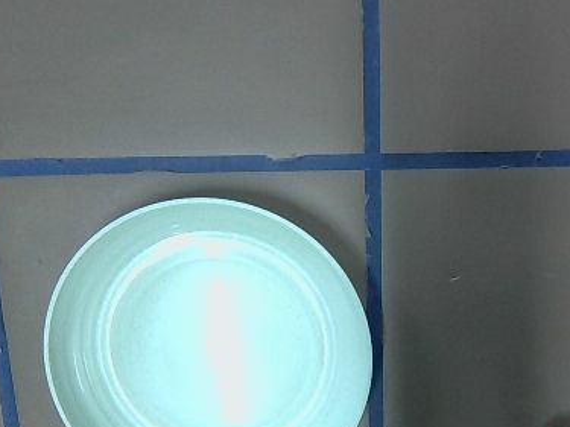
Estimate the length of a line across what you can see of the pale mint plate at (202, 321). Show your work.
Real span ≈ 19.9 cm
Edges: (44, 331), (372, 369)
Apparent span = √((372 − 44)² + (369 − 331)²) = 330 px
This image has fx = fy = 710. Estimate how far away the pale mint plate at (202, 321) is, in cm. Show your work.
Distance from the camera = focal length × real span / apparent span = 710 × 19.9 / 330 = 42.8 cm
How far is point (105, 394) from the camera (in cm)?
44.8
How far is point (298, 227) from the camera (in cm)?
43.6
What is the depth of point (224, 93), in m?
0.419
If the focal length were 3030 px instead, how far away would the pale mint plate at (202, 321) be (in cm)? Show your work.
Distance from the camera = focal length × real span / apparent span = 3030 × 19.9 / 330 = 182.7 cm
